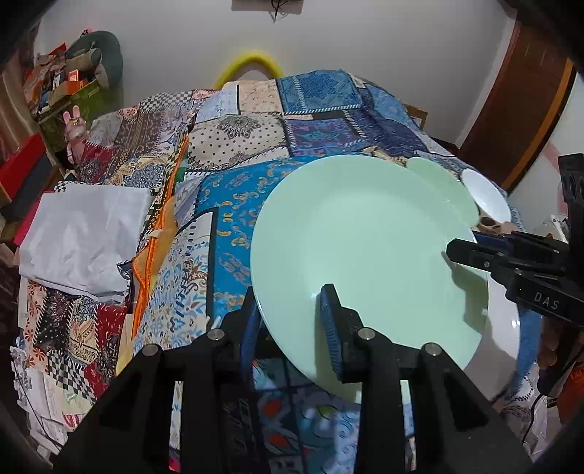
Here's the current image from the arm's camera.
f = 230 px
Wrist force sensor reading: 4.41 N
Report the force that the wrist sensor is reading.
The wrist force sensor reads 4.41 N.
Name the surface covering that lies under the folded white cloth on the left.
A patchwork-patterned fabric
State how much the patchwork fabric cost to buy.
The photo doesn't show what the patchwork fabric cost, so I can't tell.
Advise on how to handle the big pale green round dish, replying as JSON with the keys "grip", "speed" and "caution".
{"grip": "hold the rim gently but securely", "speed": "slow", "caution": "avoid knocking it against other dishes, as it may be breakable"}
what is distance of the large mint-green plate near (365, 251) to the camera
Use centimeters. Return JSON.
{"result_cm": 14.6}
I need the actual distance from pixel (128, 199) to the large mint-green plate near (365, 251), not the on-screen one. Use centimeters. Return JSON.
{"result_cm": 49.6}
